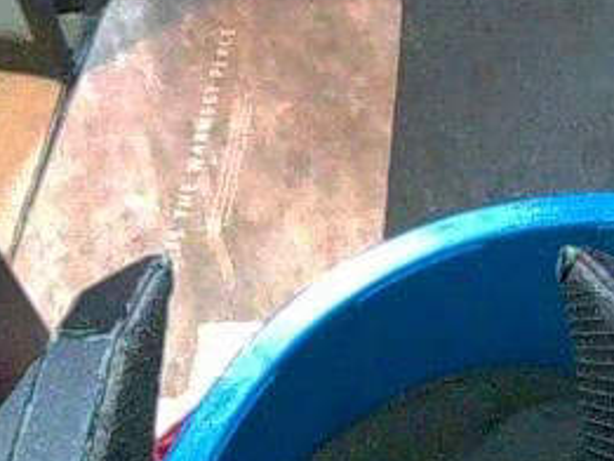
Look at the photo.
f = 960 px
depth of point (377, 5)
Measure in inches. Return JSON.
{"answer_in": 43.1}
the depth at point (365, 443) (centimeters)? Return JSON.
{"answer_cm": 35.9}
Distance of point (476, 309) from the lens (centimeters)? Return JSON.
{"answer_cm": 35.0}
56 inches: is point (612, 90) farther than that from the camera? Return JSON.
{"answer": false}
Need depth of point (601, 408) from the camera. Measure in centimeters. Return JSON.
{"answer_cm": 10.6}
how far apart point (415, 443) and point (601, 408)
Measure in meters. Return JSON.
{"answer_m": 0.259}
